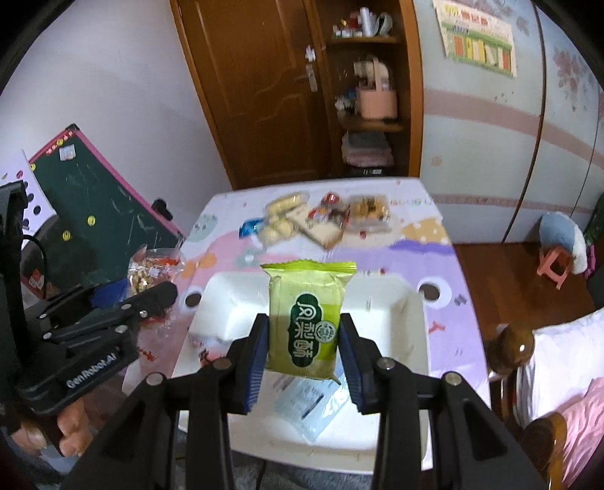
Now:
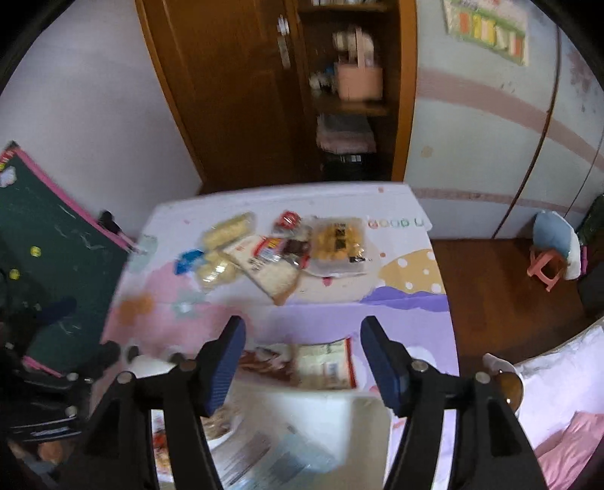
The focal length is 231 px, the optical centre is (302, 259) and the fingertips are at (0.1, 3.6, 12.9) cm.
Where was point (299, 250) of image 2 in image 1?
[342, 213]
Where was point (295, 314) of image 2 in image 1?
[341, 254]
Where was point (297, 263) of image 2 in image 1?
[341, 222]
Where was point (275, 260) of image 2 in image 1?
[324, 221]
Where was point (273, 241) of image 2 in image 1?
[321, 209]
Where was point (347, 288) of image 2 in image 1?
[377, 240]
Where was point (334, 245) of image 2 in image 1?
[367, 210]
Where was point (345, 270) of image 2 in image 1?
[376, 226]
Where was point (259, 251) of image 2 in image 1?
[312, 215]
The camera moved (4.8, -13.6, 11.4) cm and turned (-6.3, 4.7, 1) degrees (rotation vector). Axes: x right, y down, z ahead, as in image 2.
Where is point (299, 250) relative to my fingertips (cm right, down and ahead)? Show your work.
Match in image 1: (342, 213)
Lens distortion: small
With the camera's turn undone = (342, 213) rotated by (6.3, -4.7, -1) degrees = (323, 186)
Disparity in y = 186 - 250 = -64 px
Pixels from centre = 186 - 259 = -73 px
Depth = (focal length × move down - pixels from centre × move ahead) / disparity = (231 × (-13.6) - (-73) × 11.4) / (-64) = (-3141.6 - (-832.2)) / (-64) = -2309.4 / (-64) = 36.1 cm
Right of the camera = (x - centre x) × depth / focal length = (299 - 302) × 36.1 / 231 = -0.5 cm
Down from the camera = (y - centre y) × depth / focal length = (250 - 259) × 36.1 / 231 = -1.4 cm
Offset = (right, down, depth) - fingertips = (-0.5, -1.4, 36.1) - (0.1, 3.6, 12.9) = (-0.6, -5.0, 23.2) cm
Between the fingers? no
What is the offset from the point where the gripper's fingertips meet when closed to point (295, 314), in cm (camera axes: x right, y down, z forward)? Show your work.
Match in image 1: (341, 254)
Lens distortion: small
With the camera's turn undone = (341, 254) rotated by (6.3, -4.7, -1) degrees = (322, 228)
Disparity in y = 228 - 314 = -86 px
Pixels from centre = 228 - 259 = -31 px
Depth = (focal length × move down - pixels from centre × move ahead) / disparity = (231 × (-13.6) - (-31) × 11.4) / (-86) = (-3141.6 - (-353.4)) / (-86) = -2788.2 / (-86) = 32.4 cm
Right of the camera = (x - centre x) × depth / focal length = (295 - 302) × 32.4 / 231 = -1.0 cm
Down from the camera = (y - centre y) × depth / focal length = (314 - 259) × 32.4 / 231 = 7.7 cm
Offset = (right, down, depth) - fingertips = (-1.0, 7.7, 32.4) - (0.1, 3.6, 12.9) = (-1.1, 4.1, 19.5) cm
Between the fingers? no
